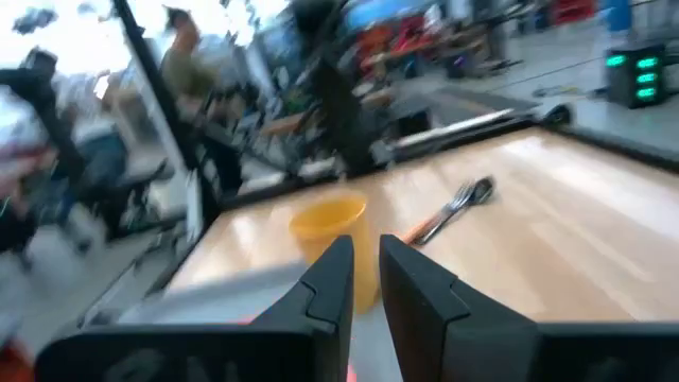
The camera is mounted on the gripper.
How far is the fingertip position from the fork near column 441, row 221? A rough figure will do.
The fork near column 441, row 221 is 0.40m away.
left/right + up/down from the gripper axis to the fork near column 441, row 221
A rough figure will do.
It's 0.14m to the right and 0.16m down in the gripper's frame.
